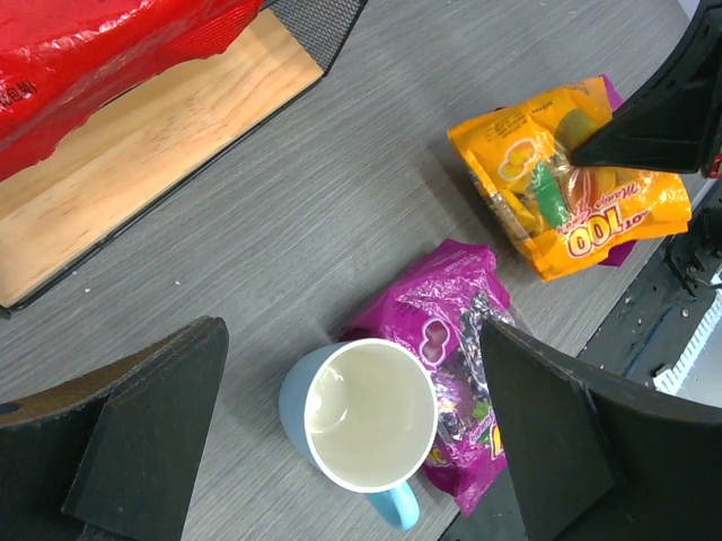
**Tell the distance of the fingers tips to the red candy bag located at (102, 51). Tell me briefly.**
Measured from the fingertips, the red candy bag located at (102, 51) is 10.4 centimeters away.

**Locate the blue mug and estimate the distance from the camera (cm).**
(367, 420), 30.3 centimeters

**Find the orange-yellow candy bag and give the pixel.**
(564, 193)

